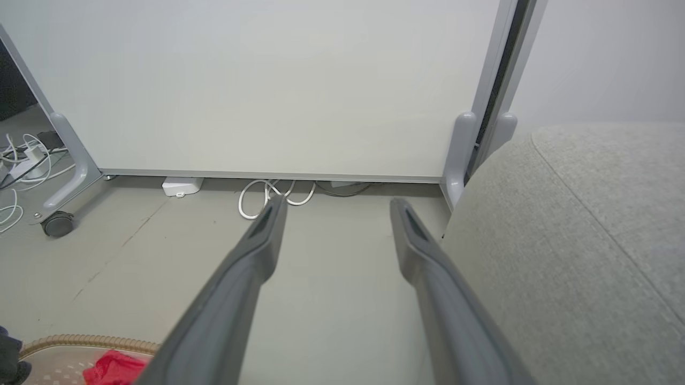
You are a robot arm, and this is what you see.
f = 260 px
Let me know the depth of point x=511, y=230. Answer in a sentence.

I'd estimate 21.2cm.

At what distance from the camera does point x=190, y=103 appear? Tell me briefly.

Estimated at 55.6cm.

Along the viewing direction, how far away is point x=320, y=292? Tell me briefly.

Somewhere near 48.8cm.

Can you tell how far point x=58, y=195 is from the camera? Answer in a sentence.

It's 61.0cm away.

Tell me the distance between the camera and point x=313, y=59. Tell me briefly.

Roughly 48.3cm.

